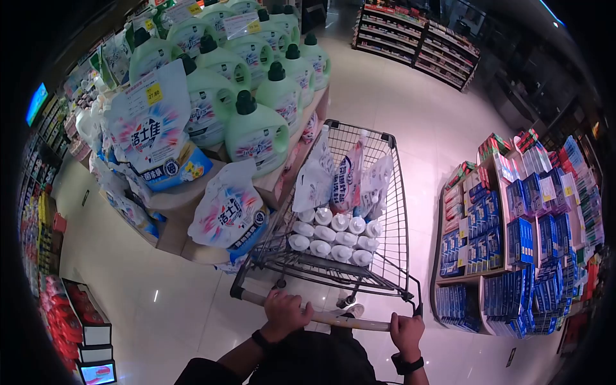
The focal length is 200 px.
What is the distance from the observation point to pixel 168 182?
48.4 cm

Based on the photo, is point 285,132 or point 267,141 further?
point 285,132

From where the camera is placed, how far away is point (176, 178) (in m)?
0.49

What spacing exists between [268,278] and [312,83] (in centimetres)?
131.3

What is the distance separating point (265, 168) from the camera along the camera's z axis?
0.72m

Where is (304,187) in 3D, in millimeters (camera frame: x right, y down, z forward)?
(-48, -44, 685)

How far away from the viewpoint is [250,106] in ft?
1.61

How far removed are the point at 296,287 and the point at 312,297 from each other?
5.85 inches

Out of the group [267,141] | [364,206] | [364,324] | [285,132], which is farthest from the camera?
[364,206]

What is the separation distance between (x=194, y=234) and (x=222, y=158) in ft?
0.94

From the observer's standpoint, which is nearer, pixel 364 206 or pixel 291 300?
pixel 291 300

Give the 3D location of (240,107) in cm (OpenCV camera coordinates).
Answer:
(-22.1, -26.6, 48.8)

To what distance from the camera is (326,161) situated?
838 millimetres

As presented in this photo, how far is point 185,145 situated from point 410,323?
76.6 cm

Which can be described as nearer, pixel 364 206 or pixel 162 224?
pixel 162 224

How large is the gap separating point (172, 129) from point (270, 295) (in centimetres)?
51.6

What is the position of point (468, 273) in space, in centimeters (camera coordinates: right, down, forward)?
(98.3, 47.7, 93.8)

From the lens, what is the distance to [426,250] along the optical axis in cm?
150.7

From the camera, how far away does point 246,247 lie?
30.17 inches

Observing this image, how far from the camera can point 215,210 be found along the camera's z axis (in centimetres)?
61.9

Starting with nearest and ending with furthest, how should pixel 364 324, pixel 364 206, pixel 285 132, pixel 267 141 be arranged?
pixel 364 324 < pixel 267 141 < pixel 285 132 < pixel 364 206

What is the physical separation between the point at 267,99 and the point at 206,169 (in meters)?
0.32

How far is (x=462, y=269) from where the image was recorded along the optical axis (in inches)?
40.22
